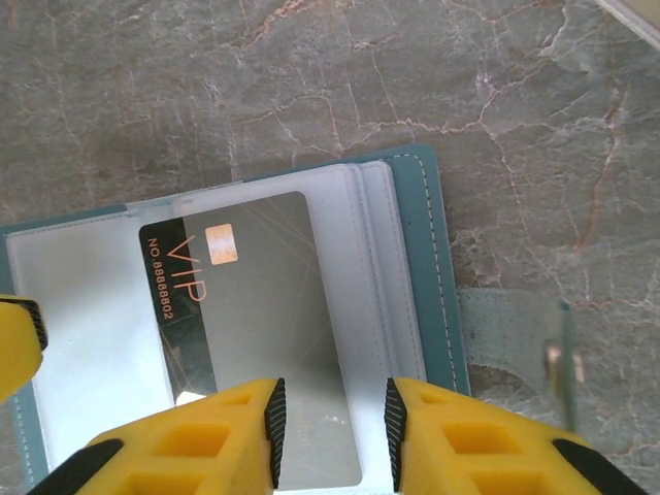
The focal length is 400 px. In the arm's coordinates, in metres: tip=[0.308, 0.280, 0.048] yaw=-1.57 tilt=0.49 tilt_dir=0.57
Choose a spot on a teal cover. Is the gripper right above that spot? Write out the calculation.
Teal cover: pixel (433, 268)
Where the gripper would land: (356, 365)
Offset right in the picture ≈ 0.020 m
Offset up in the picture ≈ 0.028 m
Picture right, in the arm's axes = (cos(yaw), sin(yaw)) = (cos(-1.57), sin(-1.57)) = (0.001, -1.000)
Picture up, in the arm's axes = (-sin(yaw), cos(yaw)) = (1.000, 0.001)
Move = offset right × picture right + offset up × picture up = 0.020 × (0.001, -1.000) + 0.028 × (1.000, 0.001) = (0.028, -0.020) m
Target = tip + move = (0.308, 0.280) + (0.028, -0.020) = (0.336, 0.260) m
Length of the move = √(0.028² + (-0.020)²) = 0.034 m
Lined up (within 0.02 m)? 0.034 ≥ 0.02, so no
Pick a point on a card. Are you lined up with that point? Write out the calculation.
Card: pixel (248, 309)
Where the gripper would land: (356, 365)
Offset right in the picture ≈ -0.032 m
Offset up in the picture ≈ 0.014 m
Picture right, in the arm's axes = (cos(yaw), sin(yaw)) = (cos(-1.57), sin(-1.57)) = (0.001, -1.000)
Picture up, in the arm's axes = (-sin(yaw), cos(yaw)) = (1.000, 0.001)
Move = offset right × picture right + offset up × picture up = -0.032 × (0.001, -1.000) + 0.014 × (1.000, 0.001) = (0.014, 0.032) m
Target = tip + move = (0.308, 0.280) + (0.014, 0.032) = (0.322, 0.312) m
Length of the move = √(0.014² + 0.032²) = 0.035 m
Lined up (within 0.02 m)? 0.035 ≥ 0.02, so no
